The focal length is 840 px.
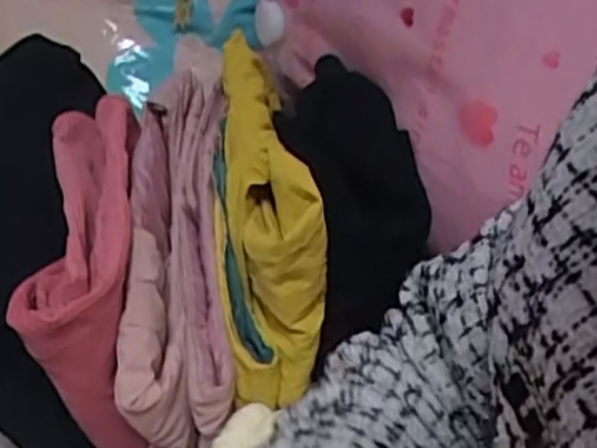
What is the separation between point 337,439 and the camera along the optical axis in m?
0.348

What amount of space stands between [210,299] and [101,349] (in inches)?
2.99

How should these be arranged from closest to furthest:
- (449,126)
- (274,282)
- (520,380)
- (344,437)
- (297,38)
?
1. (520,380)
2. (344,437)
3. (274,282)
4. (449,126)
5. (297,38)

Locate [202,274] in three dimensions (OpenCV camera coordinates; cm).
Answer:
(-6.3, 3.3, 54.6)

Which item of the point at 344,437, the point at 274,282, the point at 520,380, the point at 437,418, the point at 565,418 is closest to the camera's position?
the point at 565,418

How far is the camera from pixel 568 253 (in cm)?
25.0

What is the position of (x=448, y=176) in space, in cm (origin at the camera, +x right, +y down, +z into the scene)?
(9.7, -3.1, 54.4)

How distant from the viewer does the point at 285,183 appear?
1.644ft

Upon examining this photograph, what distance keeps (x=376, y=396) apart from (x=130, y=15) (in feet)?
1.830

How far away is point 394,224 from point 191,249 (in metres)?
0.138

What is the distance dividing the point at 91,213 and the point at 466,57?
26.0 centimetres

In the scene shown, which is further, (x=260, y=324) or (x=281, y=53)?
(x=281, y=53)

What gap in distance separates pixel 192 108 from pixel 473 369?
365 millimetres

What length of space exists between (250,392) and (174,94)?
0.790 ft

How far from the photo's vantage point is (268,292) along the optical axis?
50.1 centimetres

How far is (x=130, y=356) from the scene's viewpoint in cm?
49.5

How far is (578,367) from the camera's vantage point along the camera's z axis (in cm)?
23.4

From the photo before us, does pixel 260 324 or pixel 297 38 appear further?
pixel 297 38

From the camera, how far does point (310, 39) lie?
648 mm

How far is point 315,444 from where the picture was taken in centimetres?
34.4

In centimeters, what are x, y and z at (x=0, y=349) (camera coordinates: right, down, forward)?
(-19.5, 8.2, 54.0)

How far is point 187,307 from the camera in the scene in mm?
541

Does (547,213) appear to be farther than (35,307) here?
No
